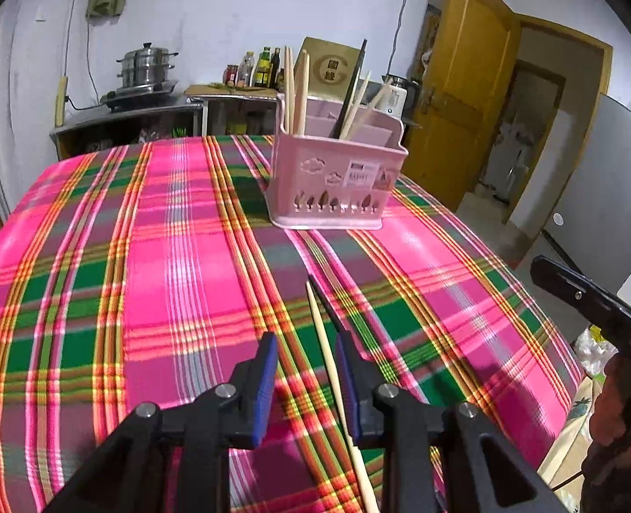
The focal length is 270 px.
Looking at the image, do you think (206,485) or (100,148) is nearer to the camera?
(206,485)

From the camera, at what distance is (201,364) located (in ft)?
0.538

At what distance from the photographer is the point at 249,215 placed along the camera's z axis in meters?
0.311

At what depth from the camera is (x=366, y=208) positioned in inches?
12.82

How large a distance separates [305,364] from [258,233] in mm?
157

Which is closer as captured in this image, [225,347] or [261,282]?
[225,347]

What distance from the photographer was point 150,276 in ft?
0.687

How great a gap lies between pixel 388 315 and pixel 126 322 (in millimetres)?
227

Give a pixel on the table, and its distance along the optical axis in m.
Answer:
(91, 276), 0.189 m

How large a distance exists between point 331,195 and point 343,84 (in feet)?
3.460

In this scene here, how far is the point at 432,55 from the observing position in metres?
1.097

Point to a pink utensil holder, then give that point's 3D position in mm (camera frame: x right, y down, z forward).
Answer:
(335, 180), at (22, -83, 286)

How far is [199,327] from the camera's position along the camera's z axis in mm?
186

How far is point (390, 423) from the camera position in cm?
6.2

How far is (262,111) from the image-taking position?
4.324 ft

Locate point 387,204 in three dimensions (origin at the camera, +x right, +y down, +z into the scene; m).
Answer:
(0.114, -0.083, 0.412)

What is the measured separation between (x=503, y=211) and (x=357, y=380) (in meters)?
3.905

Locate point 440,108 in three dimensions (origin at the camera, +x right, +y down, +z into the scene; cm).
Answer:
(76.7, -90.9, 132.8)

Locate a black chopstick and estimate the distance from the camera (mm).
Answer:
[324,304], 229 mm

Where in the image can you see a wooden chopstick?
(332, 371)

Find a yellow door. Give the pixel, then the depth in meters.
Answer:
(457, 101), 1.325 meters

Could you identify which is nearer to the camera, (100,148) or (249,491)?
(249,491)
